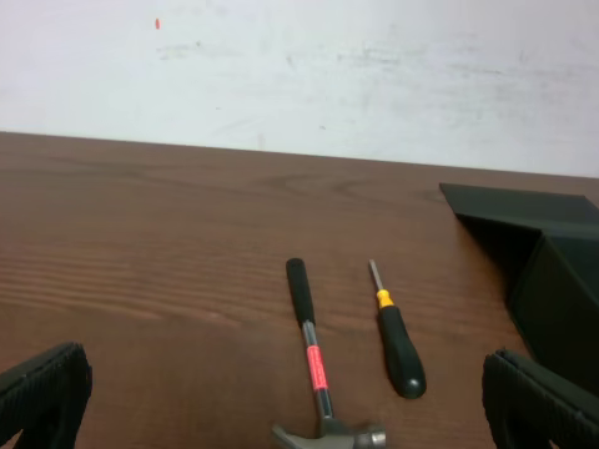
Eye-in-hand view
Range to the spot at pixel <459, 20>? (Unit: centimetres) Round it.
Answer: about 50 centimetres
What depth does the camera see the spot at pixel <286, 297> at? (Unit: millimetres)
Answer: about 353 millimetres
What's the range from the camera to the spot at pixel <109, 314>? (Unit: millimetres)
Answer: about 320 millimetres
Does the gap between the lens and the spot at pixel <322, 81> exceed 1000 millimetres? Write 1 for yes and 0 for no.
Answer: 0
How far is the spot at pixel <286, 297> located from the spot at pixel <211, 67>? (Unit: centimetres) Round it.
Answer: about 35 centimetres
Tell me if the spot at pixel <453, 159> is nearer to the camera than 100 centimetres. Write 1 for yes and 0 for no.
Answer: 1
